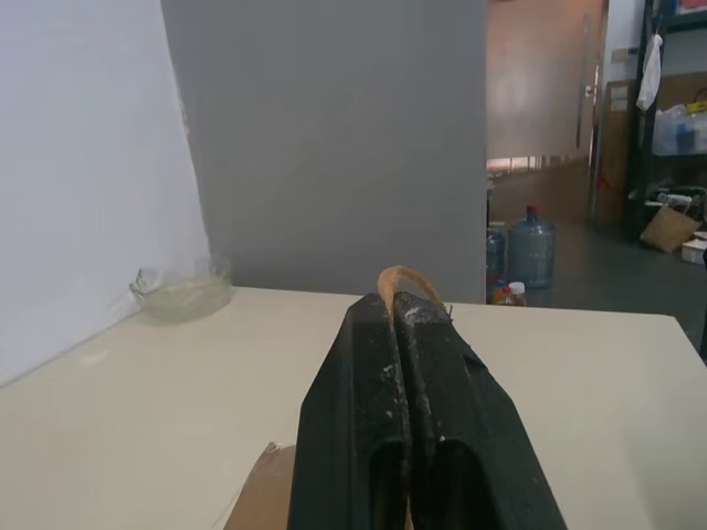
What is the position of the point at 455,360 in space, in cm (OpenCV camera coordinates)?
(1.6, 1.5, 6.9)

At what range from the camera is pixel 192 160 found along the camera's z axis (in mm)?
842

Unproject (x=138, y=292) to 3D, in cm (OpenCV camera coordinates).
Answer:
(-35.5, 4.0, 71.6)

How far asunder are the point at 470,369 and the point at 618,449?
37.7 cm

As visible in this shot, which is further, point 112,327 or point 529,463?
point 112,327

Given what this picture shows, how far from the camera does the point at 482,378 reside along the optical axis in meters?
0.07

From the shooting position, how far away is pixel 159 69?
2.527 ft

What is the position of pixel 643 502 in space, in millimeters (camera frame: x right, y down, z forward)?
(208, 170, 311)

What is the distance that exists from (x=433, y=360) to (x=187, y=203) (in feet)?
2.82

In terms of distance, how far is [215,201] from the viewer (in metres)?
0.85

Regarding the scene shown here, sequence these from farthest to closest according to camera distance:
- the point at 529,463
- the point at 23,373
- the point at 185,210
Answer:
the point at 185,210 > the point at 23,373 > the point at 529,463

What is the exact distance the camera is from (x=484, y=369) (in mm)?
69

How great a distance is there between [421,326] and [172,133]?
2.784 feet

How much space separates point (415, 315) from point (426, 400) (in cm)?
2.0

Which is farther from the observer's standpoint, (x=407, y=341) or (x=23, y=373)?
(x=23, y=373)

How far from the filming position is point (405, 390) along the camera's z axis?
0.07m

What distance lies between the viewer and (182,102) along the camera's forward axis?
806 mm

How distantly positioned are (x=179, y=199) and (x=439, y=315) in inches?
32.96

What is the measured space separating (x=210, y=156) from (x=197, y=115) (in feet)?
0.25

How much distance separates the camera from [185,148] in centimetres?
83.3

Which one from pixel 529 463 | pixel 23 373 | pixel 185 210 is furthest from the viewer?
pixel 185 210

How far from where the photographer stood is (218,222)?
0.87 m

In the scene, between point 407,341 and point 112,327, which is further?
point 112,327
